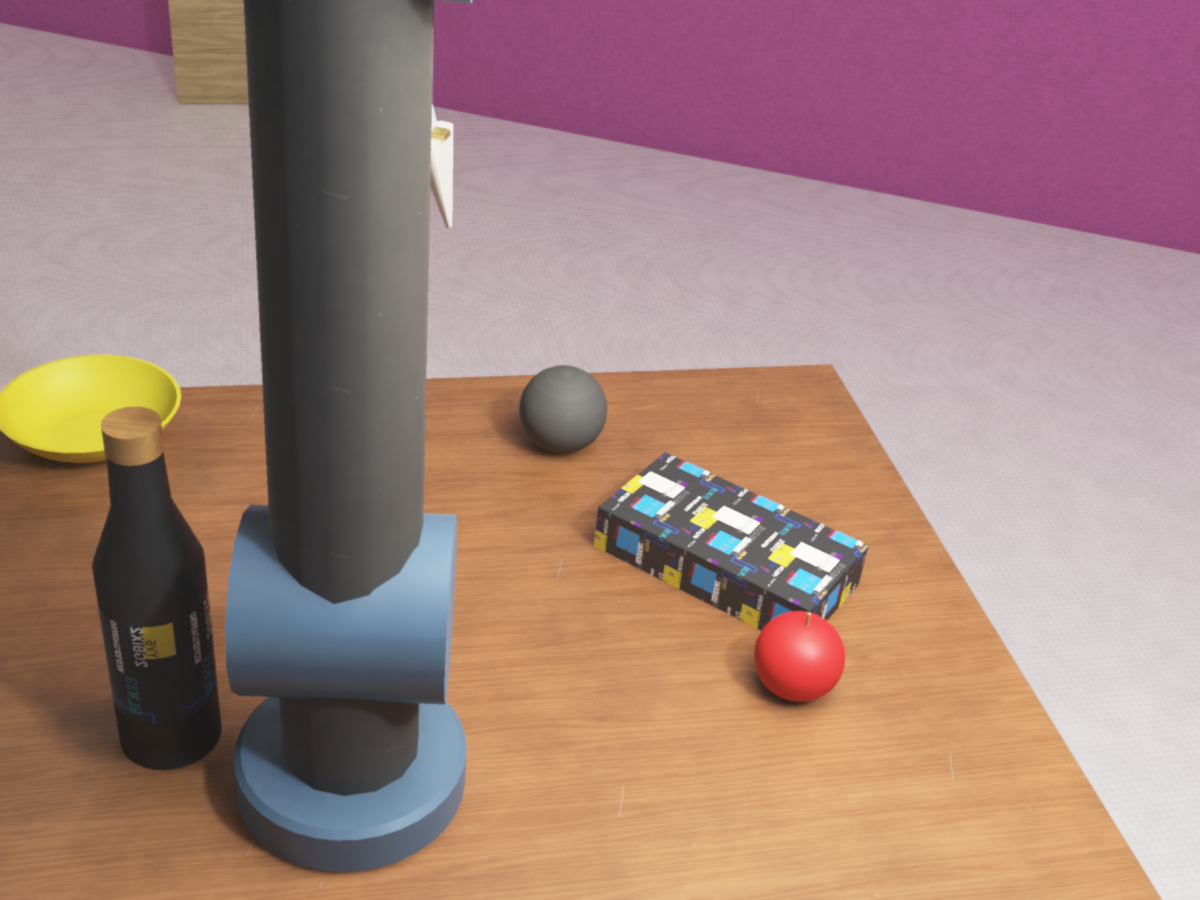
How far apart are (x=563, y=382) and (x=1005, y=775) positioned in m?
0.44

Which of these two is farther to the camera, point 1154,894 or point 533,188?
point 533,188

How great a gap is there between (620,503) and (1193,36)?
2486 millimetres

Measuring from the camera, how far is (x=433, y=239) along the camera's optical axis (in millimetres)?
2958

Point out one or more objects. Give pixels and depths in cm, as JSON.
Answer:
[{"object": "box", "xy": [728, 544], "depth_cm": 99.8}, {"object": "bowl", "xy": [78, 402], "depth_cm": 112.8}]

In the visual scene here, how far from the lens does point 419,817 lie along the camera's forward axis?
78.5cm

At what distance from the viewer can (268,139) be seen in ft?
1.95

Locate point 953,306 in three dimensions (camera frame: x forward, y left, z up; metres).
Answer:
(2.912, -0.733, 0.298)

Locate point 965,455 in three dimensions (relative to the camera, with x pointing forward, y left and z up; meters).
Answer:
(2.463, -0.641, -0.010)

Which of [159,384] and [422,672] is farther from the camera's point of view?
[159,384]

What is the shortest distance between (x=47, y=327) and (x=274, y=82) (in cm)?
215.6

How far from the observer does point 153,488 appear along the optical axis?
74.1cm

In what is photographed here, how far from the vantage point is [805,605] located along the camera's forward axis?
0.95 meters

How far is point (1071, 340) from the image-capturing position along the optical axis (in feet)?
9.31

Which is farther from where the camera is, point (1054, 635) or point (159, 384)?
point (1054, 635)

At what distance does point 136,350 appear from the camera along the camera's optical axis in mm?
2512

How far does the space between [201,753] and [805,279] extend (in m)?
2.28

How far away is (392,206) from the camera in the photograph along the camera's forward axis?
0.61 meters
